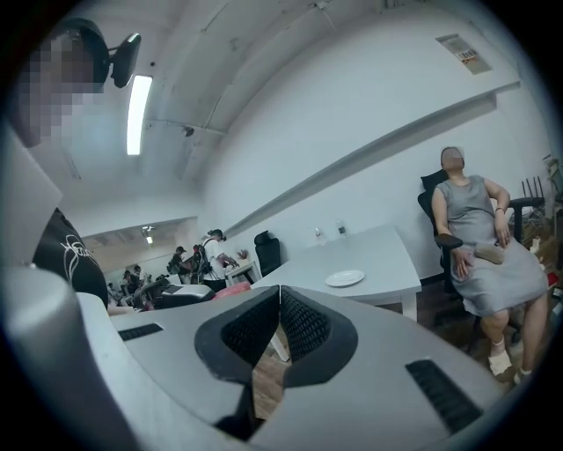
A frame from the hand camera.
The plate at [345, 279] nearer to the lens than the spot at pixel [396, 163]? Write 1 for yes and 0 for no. 1
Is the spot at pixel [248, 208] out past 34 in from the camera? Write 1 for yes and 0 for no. 1
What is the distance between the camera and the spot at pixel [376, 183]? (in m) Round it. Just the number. 1.04
